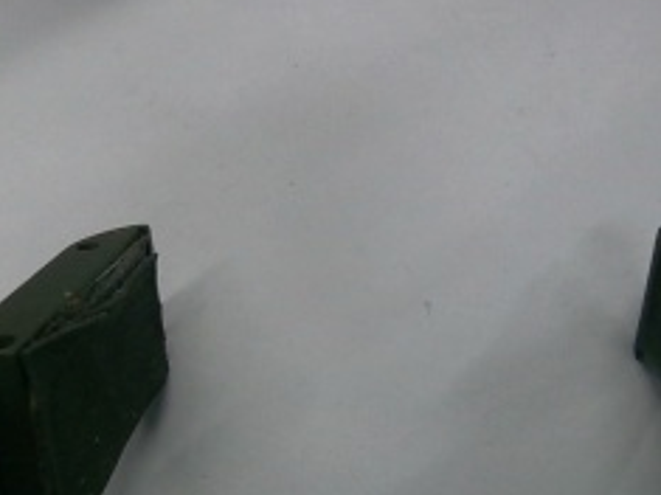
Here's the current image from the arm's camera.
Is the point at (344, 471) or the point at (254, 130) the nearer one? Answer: point at (344, 471)
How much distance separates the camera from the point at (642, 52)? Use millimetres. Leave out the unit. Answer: 132
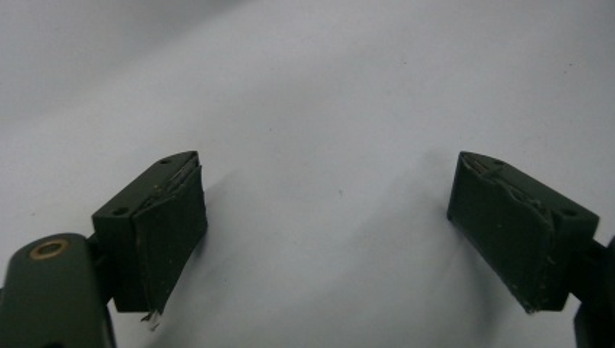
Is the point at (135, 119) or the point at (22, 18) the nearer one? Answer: point at (135, 119)
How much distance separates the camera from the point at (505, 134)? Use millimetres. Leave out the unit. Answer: 118
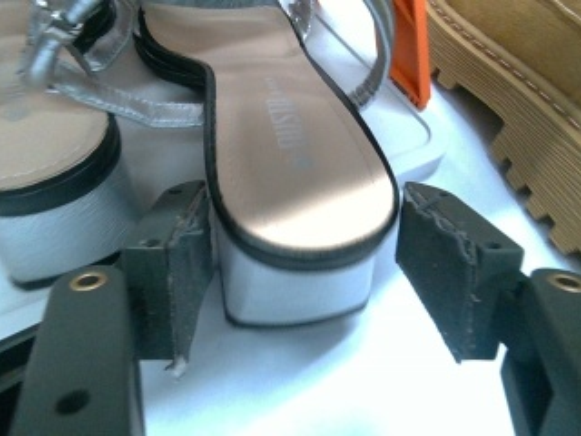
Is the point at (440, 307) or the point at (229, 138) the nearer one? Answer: point at (440, 307)
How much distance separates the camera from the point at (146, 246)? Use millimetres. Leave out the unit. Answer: 77
